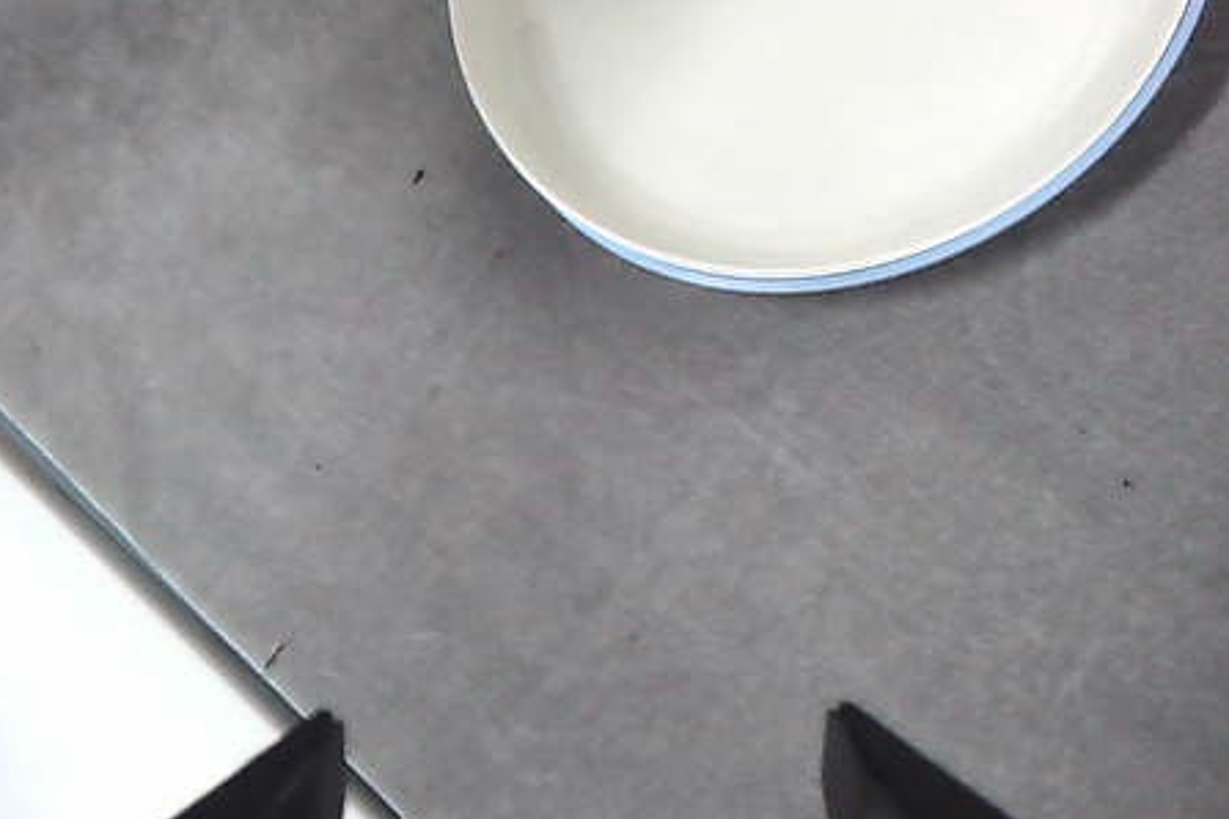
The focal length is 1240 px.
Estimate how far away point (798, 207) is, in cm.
34.4
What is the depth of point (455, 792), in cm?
34.5
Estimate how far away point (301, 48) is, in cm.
42.9
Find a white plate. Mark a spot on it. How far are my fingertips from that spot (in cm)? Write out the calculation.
Where the fingertips would meet: pixel (589, 749), depth ≈ 12.3 cm
White plate: pixel (834, 20), depth ≈ 35.5 cm
Forward = object depth - fingertip depth = 35.5 - 12.3 = 23.2 cm
Right of the fingertips ≈ 7.2 cm
Down from the fingertips ≈ -15.3 cm
Total distance = √(forward² + right² + down²) = √(23.2² + 7.2² + (-15.3)²) = 28.7 cm
